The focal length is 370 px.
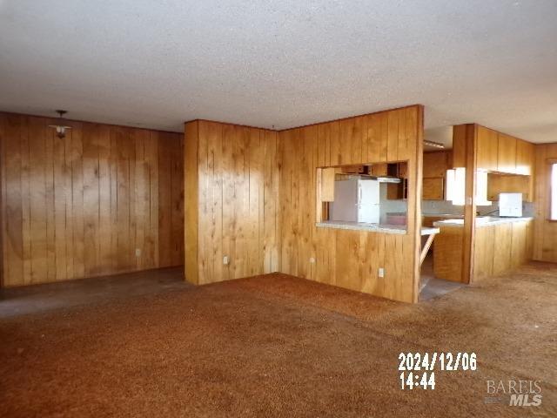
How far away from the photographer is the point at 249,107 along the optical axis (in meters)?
4.67

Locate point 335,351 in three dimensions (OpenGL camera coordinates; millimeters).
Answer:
(485, -1211, -3146)

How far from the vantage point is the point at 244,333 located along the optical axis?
353cm

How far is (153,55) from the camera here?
2.91 metres

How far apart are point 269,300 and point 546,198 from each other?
257 inches

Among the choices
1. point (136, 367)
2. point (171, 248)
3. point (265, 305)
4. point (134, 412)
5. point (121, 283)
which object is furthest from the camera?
point (171, 248)

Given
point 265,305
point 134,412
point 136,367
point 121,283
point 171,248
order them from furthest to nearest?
point 171,248 → point 121,283 → point 265,305 → point 136,367 → point 134,412

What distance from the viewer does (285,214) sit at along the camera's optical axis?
20.7ft

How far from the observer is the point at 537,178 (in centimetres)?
771

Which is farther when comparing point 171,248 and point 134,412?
point 171,248

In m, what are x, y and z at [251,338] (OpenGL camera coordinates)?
(-0.25, -1.20, -3.42)

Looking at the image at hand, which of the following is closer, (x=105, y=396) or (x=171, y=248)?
(x=105, y=396)

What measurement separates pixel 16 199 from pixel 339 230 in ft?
15.3

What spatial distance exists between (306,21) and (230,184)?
3624 mm

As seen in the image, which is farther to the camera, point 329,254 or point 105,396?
point 329,254

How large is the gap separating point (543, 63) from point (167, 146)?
18.4 feet

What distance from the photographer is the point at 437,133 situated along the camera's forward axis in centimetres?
671

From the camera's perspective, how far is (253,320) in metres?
3.90

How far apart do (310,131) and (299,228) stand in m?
1.57

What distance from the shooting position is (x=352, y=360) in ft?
9.73

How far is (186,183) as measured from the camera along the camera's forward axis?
5633mm

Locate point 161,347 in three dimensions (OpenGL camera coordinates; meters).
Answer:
(-1.02, -1.20, -3.22)

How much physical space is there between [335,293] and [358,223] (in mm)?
1135
